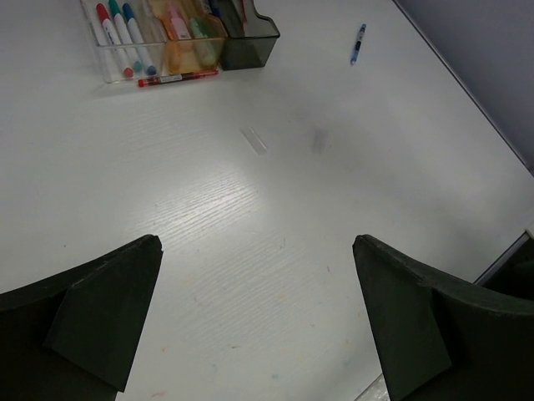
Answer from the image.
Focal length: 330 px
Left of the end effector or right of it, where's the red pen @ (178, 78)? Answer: left
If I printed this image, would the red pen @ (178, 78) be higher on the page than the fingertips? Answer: yes
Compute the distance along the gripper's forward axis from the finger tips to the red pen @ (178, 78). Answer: 0.343 m
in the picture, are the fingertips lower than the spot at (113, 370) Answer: no
